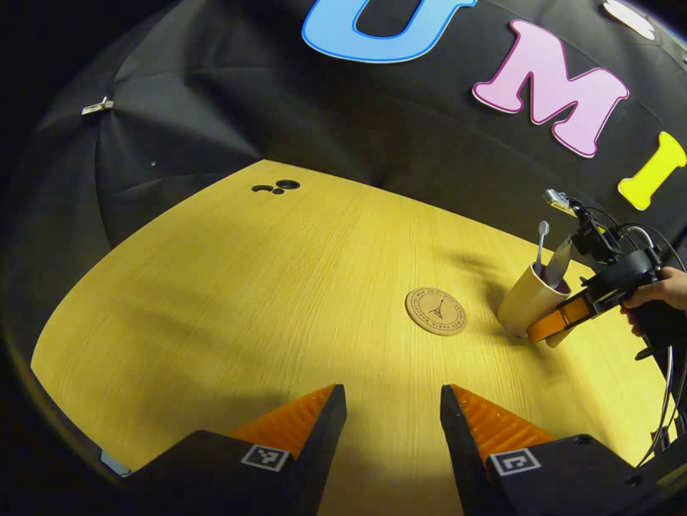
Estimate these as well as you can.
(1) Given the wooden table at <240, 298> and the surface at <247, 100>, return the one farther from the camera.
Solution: The surface at <247, 100>.
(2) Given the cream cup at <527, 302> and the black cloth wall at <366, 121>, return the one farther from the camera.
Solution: The black cloth wall.
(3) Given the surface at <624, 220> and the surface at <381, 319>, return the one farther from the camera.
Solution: The surface at <624, 220>.
